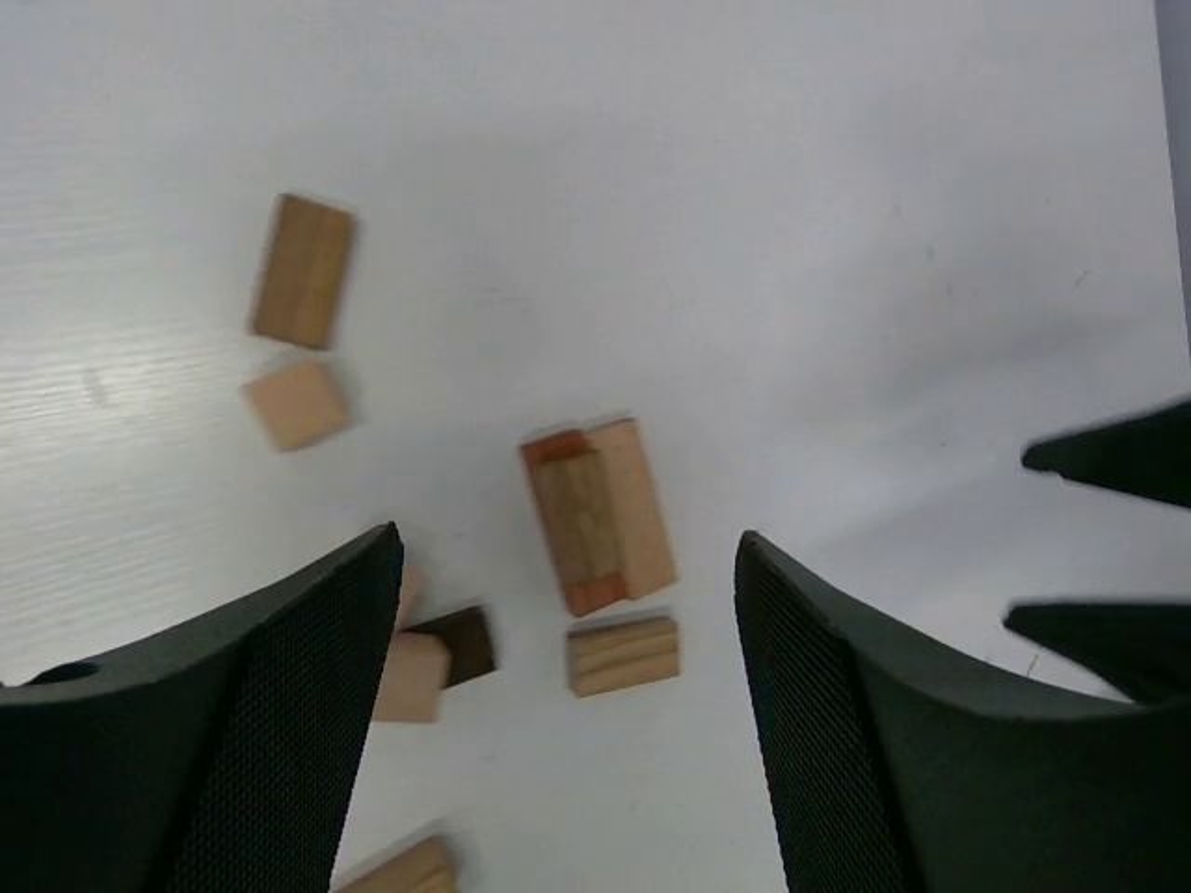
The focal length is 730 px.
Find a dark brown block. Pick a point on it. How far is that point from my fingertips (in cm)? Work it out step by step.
Where the fingertips would meet: at (563, 537), depth ≈ 14.9 cm
Dark brown block: at (460, 631), depth ≈ 33.5 cm
Ahead = object depth − fingertip depth = 33.5 − 14.9 = 18.6 cm
Right of the fingertips ≈ -5.5 cm
Down from the fingertips ≈ 6.5 cm
Total distance = √(ahead² + right² + down²) = √(18.6² + (-5.5)² + 6.5²) = 20.5 cm
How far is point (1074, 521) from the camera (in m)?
0.523
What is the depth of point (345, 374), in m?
0.324
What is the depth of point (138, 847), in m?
0.068
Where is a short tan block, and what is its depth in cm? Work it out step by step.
Location: (300, 404)
Opposite edges: (263, 421), (335, 385)
Span in pixels = √((335 − 263)² + (421 − 385)²) = 80 px
True span ≈ 3.1 cm
Distance from the camera = focal length × true span ÷ span in pixels = 730 × 3.1 ÷ 80 = 28.3 cm
